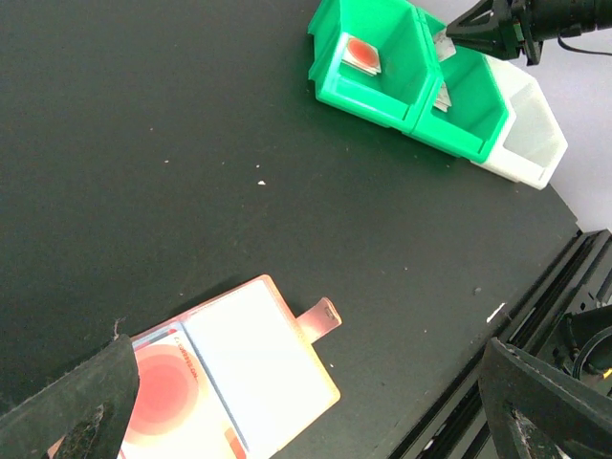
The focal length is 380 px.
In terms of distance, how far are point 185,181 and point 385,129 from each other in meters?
0.267

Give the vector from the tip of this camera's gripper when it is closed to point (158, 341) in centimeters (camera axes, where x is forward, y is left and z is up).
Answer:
(12.5, 8.9, -3.2)

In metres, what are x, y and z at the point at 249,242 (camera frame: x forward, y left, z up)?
(0.296, 0.046, -0.008)

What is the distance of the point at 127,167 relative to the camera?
0.907 ft

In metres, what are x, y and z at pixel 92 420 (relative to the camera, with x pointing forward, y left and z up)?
(0.080, 0.046, -0.040)

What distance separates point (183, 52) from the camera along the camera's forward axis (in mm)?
359

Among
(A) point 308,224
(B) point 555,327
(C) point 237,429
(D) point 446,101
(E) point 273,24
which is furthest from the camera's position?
(D) point 446,101

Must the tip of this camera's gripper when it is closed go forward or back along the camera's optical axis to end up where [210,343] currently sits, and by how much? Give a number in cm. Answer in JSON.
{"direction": "forward", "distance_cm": 13.8}

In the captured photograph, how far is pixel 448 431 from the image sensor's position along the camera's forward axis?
30.8 centimetres

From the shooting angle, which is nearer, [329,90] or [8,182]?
[8,182]

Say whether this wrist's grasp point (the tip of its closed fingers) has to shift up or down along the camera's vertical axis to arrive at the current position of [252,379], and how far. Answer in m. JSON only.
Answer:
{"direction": "down", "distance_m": 0.059}

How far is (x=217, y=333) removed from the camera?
0.238m

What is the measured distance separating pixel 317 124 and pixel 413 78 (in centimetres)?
13.2

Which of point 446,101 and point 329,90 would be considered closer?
point 329,90

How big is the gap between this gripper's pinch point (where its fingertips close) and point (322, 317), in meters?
0.180

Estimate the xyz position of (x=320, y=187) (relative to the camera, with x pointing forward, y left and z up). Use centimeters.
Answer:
(36.0, -1.3, 4.3)

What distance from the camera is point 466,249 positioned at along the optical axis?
0.424 m

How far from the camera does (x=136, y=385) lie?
0.095m

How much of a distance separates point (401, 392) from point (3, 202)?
12.11 inches

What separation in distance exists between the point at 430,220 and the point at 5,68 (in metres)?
0.399

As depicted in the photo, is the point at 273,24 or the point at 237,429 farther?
the point at 273,24

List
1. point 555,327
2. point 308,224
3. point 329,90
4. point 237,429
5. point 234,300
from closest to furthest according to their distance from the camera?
point 237,429 < point 234,300 < point 308,224 < point 329,90 < point 555,327

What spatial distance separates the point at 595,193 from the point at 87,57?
2.436 feet

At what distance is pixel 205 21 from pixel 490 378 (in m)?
0.429

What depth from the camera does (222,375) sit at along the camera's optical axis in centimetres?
22.9

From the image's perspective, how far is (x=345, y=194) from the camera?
1.220ft

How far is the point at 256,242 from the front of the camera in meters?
0.299
